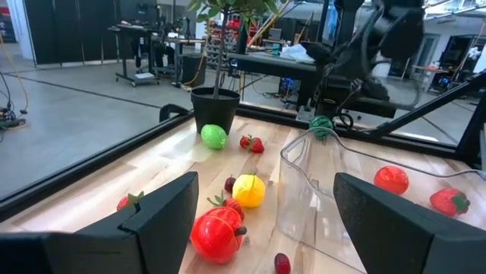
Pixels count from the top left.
Question: Suppose a camera move to centre the strawberry at (449, 201) is too small. Which side of centre will the strawberry at (449, 201) still be on, left or right?
Answer: Right.

Question: Suppose the yellow fruit at (248, 186) is dragged straight away from the strawberry at (449, 201). Which way does it move in the camera's view, right or left?
Answer: Left.

